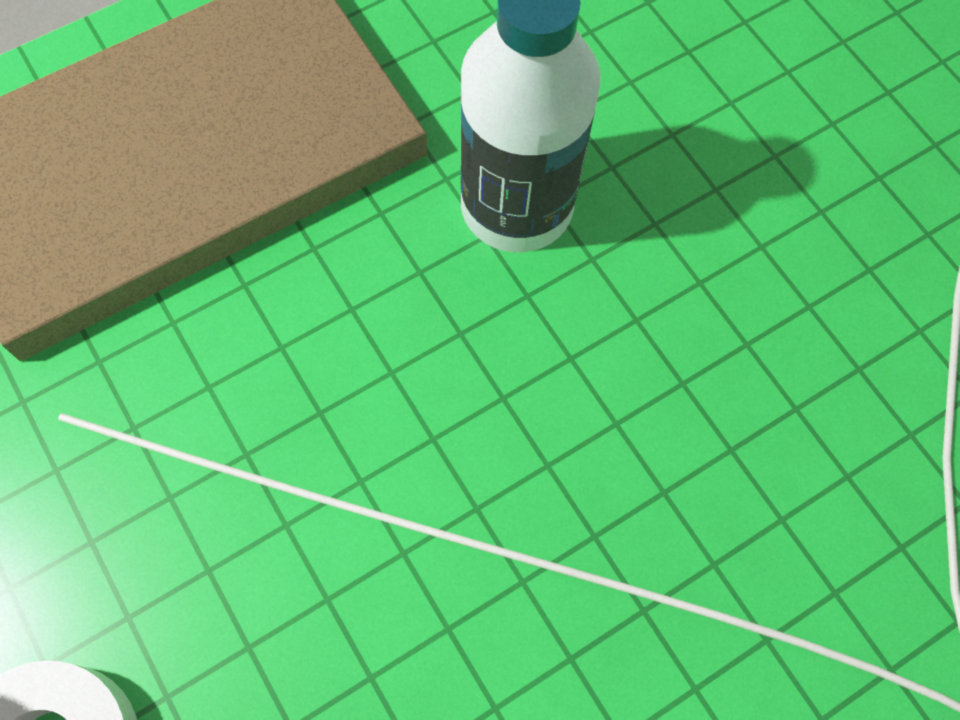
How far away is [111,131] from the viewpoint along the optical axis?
48.7 centimetres

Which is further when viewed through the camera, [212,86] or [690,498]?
[212,86]

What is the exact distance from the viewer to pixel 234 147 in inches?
19.10

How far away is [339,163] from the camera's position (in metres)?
0.483

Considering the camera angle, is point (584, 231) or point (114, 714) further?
point (584, 231)

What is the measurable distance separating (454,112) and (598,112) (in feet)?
0.242

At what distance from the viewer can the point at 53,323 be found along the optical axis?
455mm

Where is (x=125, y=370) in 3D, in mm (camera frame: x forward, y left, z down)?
(467, 163, 5)

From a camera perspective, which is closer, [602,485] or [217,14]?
[602,485]

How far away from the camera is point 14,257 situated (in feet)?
1.516

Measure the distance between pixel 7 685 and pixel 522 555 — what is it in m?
0.212

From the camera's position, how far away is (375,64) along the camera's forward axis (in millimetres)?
504

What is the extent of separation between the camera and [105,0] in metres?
1.671

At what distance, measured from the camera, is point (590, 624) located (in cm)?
43.0

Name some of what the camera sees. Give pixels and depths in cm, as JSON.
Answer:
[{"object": "bottle", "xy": [526, 123], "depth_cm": 39.5}]

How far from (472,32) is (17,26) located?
138.8 centimetres

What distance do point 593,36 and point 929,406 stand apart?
25.2cm

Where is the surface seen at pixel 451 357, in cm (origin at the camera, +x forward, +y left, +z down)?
(47.2, 1.3, -0.1)
